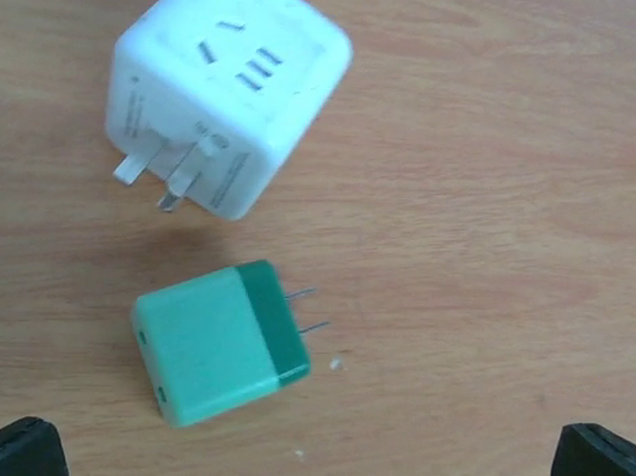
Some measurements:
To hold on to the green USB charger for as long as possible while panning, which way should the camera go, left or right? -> Left
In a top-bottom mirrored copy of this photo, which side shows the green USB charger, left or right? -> Left
